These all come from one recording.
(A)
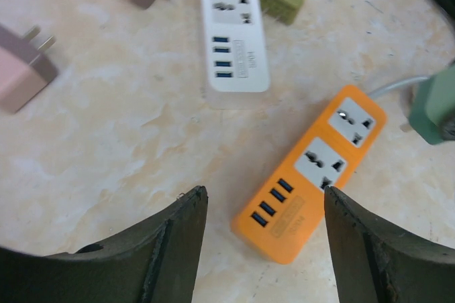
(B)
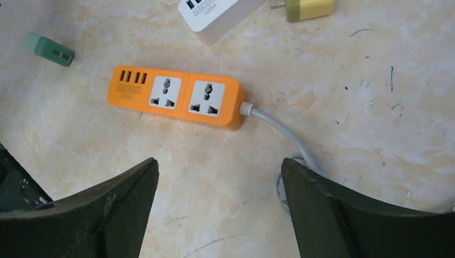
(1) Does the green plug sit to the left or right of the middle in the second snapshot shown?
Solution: left
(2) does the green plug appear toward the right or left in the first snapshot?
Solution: right
